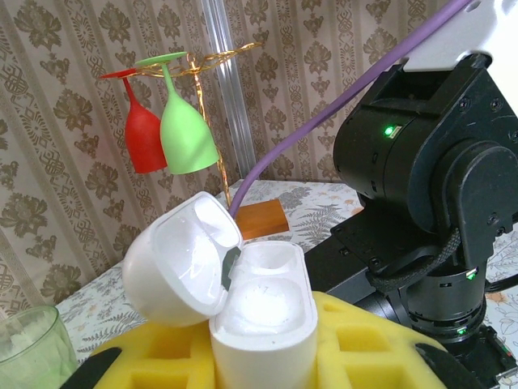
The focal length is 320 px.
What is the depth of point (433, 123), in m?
0.133
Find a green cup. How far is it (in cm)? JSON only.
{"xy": [38, 358], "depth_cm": 32.6}
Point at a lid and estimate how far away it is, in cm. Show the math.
Location: (197, 239)
Opposite edges: (173, 209), (227, 293)
Apparent size = √((227 - 173)² + (293 - 209)²) = 100 px
Real size ≈ 2.4 cm
Depth = focal length · real size / apparent size = 320 · 2.4 / 100 = 7.7 cm
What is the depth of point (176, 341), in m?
0.068
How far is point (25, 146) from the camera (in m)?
0.498
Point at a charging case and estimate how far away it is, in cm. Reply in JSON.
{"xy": [191, 273], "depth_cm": 6.4}
